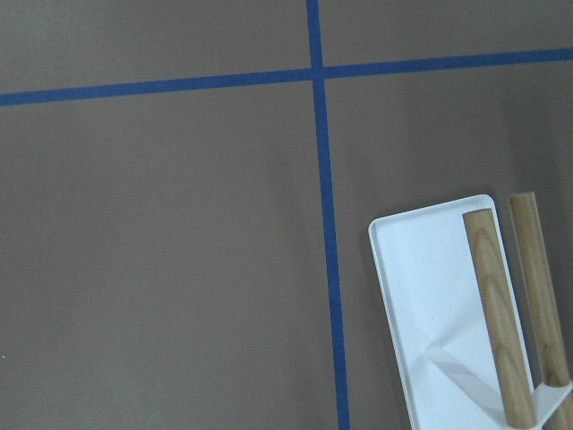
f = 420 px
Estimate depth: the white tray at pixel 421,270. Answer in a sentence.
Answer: The estimated depth of the white tray at pixel 421,270 from the camera is 0.349 meters.
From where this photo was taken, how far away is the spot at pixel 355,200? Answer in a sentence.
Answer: From the viewpoint of this photo, the spot at pixel 355,200 is 0.351 meters away.
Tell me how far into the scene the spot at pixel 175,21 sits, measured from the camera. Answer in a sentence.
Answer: In camera coordinates, the spot at pixel 175,21 has a depth of 0.348 meters.
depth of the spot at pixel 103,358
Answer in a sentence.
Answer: The spot at pixel 103,358 has a depth from the camera of 0.353 meters.
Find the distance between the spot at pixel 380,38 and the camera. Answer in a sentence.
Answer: From the viewpoint of this photo, the spot at pixel 380,38 is 0.348 meters away.
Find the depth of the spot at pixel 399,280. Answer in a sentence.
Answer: From the lens, the spot at pixel 399,280 is about 0.349 meters away.
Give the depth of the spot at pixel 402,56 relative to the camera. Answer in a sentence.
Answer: The spot at pixel 402,56 has a depth from the camera of 0.349 meters.
